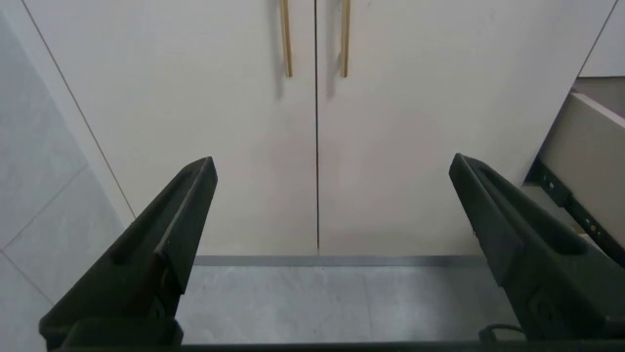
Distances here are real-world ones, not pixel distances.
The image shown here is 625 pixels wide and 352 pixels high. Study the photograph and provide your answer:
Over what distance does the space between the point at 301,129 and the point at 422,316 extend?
56.4 cm

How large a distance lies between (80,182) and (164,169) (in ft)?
0.497

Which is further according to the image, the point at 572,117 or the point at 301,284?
the point at 301,284

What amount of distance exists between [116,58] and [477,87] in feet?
1.842

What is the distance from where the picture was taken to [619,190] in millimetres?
444

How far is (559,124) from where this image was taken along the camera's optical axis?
0.557 m

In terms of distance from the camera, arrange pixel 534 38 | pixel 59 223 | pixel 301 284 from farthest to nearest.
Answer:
1. pixel 301 284
2. pixel 59 223
3. pixel 534 38

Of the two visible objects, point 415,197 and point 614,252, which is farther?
point 415,197

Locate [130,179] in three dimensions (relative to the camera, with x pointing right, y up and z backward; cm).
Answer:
(-36.1, 0.0, -63.5)

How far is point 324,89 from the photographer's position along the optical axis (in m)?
0.509

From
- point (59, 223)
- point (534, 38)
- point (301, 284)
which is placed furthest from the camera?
point (301, 284)

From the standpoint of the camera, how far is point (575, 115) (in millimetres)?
519

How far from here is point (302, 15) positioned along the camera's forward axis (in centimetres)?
43.8

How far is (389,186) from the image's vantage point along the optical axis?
2.107 ft

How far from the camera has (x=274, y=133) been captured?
0.563 metres

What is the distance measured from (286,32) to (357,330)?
66.7cm

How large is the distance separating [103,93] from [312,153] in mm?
364

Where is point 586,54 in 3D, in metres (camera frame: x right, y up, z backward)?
(0.412, 0.186, -0.469)

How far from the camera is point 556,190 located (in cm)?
56.6

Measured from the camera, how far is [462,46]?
46.3cm

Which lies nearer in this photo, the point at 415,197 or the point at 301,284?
the point at 415,197

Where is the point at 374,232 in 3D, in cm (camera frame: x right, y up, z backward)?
(14.7, -12.2, -73.5)

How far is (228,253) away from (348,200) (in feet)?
1.112
